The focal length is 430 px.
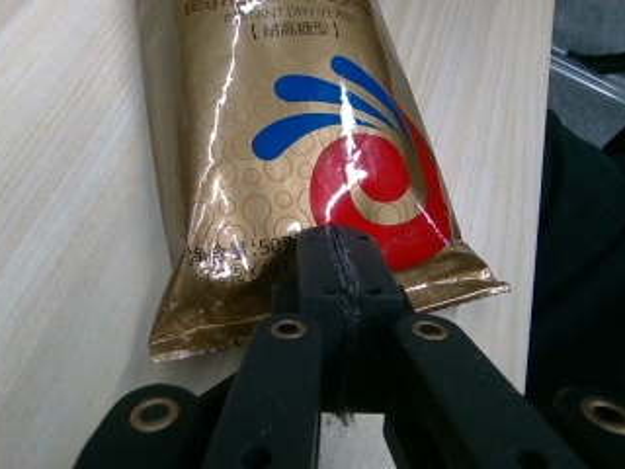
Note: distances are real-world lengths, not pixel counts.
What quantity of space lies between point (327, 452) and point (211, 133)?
8.3 centimetres

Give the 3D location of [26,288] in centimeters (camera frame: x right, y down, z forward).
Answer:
(-7.4, 1.4, 10.5)

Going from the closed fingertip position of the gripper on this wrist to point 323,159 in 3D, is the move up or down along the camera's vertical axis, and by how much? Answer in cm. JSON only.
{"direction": "up", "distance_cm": 2.4}

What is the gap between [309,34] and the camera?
0.10 m

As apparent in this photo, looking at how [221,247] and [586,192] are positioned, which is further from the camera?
[586,192]

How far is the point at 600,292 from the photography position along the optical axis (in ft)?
0.72

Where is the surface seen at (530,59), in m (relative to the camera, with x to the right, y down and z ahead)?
(0.094, -0.076, 0.187)

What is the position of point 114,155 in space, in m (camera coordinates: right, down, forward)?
(-0.059, -0.024, 0.124)

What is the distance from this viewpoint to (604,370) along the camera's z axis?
0.665ft

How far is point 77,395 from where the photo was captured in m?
0.10

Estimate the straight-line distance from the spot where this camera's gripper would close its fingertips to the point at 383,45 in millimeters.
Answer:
62

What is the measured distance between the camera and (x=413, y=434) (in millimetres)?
67

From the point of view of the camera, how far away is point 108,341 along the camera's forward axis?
0.348ft

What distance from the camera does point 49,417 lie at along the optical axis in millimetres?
97

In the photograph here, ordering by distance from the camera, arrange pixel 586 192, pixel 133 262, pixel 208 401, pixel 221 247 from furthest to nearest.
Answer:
1. pixel 586 192
2. pixel 133 262
3. pixel 221 247
4. pixel 208 401

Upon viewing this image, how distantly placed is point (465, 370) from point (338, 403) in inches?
1.07

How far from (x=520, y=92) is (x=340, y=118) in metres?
0.11

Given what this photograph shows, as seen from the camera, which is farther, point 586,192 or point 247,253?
point 586,192

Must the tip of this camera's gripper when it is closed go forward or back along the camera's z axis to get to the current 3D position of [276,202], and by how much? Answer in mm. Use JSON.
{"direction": "back", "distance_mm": 22}

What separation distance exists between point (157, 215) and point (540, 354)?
18.7cm

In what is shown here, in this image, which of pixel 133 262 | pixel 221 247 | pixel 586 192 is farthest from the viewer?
pixel 586 192

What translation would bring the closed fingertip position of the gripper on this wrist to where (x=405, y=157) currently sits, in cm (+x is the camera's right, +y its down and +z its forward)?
(2.1, -2.9, 0.5)

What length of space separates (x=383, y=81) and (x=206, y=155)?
0.05 m

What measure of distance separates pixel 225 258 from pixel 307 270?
0.063ft

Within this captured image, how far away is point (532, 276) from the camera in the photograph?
147mm

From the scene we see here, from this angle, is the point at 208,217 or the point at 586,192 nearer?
the point at 208,217

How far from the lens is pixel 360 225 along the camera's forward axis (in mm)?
96
